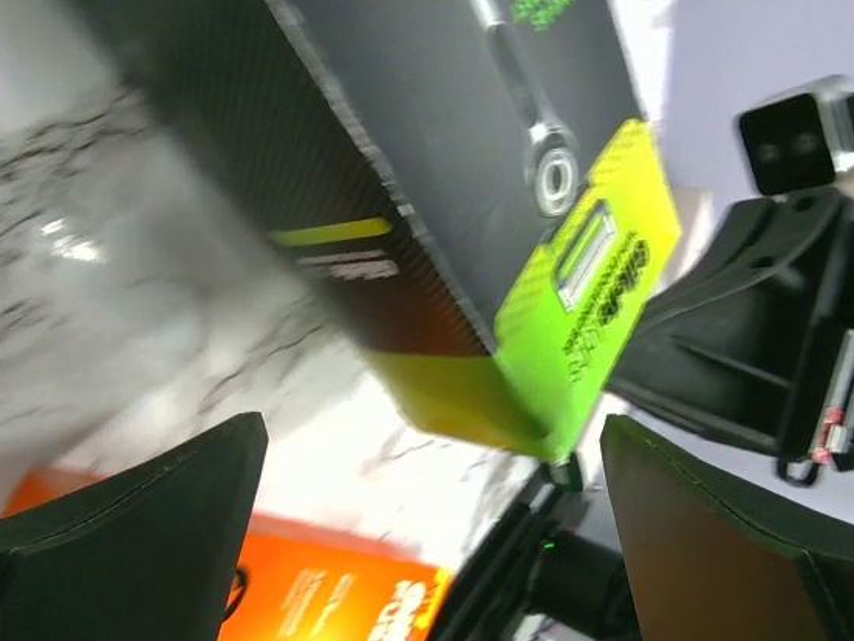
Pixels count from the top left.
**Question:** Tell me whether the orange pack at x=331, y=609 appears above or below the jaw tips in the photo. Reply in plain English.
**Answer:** The orange pack at x=331, y=609 appears below the jaw tips in the photo.

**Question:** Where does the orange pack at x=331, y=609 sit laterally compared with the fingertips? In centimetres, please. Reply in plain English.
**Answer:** Seen from the wrist camera, the orange pack at x=331, y=609 is offset from the fingertips by 3.8 centimetres to the left.

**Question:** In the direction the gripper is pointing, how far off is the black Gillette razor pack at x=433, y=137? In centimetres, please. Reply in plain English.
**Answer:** Along the tool axis, the black Gillette razor pack at x=433, y=137 sits beyond the tool tip by 2.8 centimetres.

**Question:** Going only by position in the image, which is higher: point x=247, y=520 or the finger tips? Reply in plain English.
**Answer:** In the image, the finger tips appear higher than point x=247, y=520.

